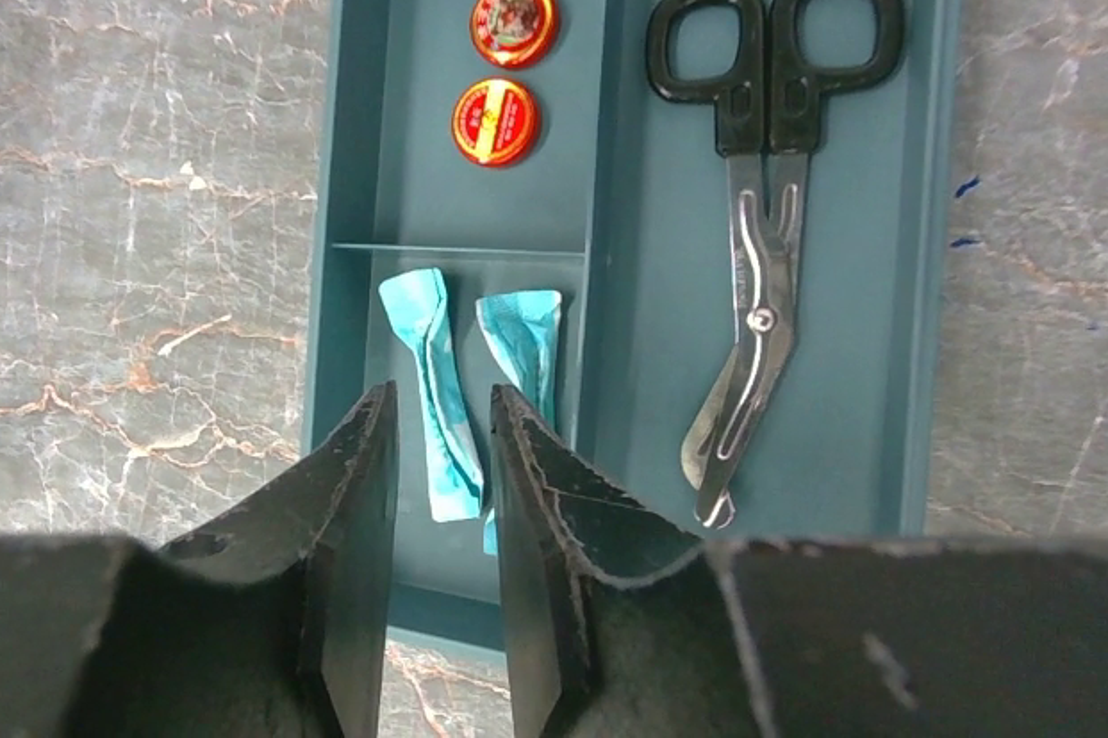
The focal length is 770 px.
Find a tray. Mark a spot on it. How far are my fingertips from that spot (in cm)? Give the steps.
Where the fingertips would meet: pixel (442, 399), depth ≈ 15.0 cm
Tray: pixel (620, 243), depth ≈ 21.7 cm
Forward = object depth - fingertip depth = 21.7 - 15.0 = 6.7 cm
Right of the fingertips ≈ 4.9 cm
Down from the fingertips ≈ -3.6 cm
Total distance = √(forward² + right² + down²) = √(6.7² + 4.9² + (-3.6)²) = 9.0 cm
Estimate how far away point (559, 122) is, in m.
0.225
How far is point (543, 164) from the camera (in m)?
0.226
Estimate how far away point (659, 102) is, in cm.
21.4
